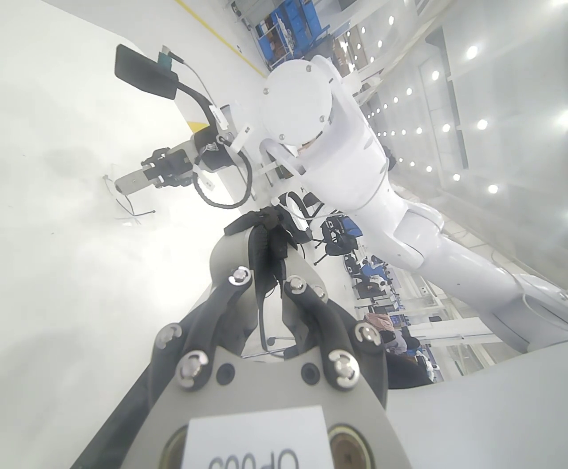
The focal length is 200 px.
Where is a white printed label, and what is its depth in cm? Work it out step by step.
Pixel: (289, 439)
Opposite edges: (187, 437), (327, 437)
Span in pixels = 327 − 187 = 140 px
Physical span ≈ 3.4 cm
Distance = focal length × physical span / span in pixels = 200 × 3.4 / 140 = 4.9 cm
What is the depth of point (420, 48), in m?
4.654
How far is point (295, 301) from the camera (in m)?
0.086
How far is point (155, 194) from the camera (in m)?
0.424
